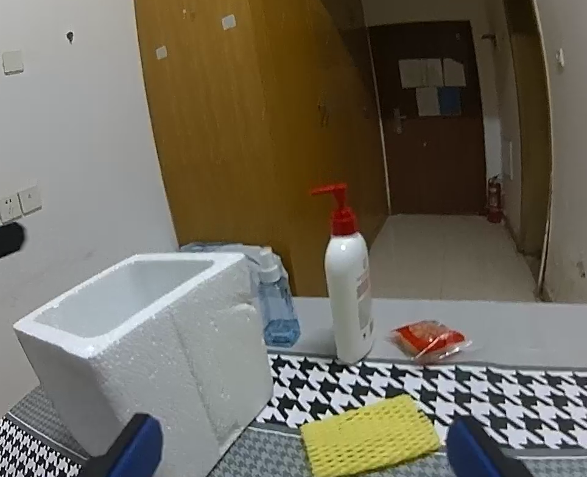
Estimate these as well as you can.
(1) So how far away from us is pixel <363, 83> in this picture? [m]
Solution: 3.11 m from the camera.
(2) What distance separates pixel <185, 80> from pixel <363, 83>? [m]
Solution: approx 2.06 m
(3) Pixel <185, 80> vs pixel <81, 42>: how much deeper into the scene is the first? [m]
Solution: Something like 0.29 m.
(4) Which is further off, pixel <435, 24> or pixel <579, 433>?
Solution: Pixel <435, 24> is further away.
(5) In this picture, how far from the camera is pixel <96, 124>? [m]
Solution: I'd say 1.33 m.
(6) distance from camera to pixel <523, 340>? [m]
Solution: I'd estimate 0.38 m.
